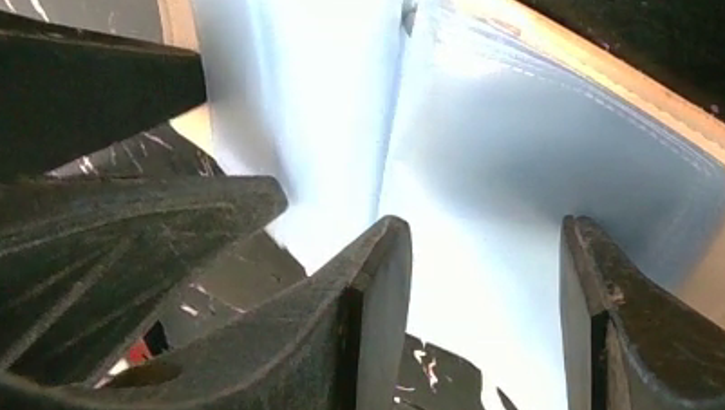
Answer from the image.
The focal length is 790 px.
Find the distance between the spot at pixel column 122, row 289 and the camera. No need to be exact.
7in.
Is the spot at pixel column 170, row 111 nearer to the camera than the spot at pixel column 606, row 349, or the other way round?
The spot at pixel column 606, row 349.
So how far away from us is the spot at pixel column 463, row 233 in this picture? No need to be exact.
7in.
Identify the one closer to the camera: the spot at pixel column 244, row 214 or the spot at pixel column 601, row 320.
The spot at pixel column 601, row 320.
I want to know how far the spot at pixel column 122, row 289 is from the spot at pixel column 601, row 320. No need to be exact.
5in.
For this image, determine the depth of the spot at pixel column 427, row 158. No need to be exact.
6in.
